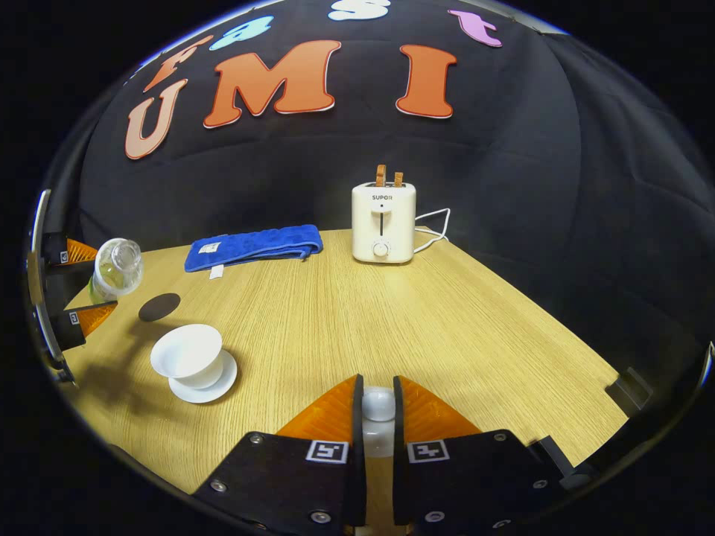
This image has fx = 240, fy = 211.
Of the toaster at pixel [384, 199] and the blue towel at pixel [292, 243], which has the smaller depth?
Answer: Of the toaster at pixel [384, 199] and the blue towel at pixel [292, 243], the one in front from the camera's view is the toaster.
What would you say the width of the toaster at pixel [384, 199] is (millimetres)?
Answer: The real width of the toaster at pixel [384, 199] is roughly 128 millimetres.
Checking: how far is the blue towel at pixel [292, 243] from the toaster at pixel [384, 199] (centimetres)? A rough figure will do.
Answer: The blue towel at pixel [292, 243] and the toaster at pixel [384, 199] are 26 centimetres apart.
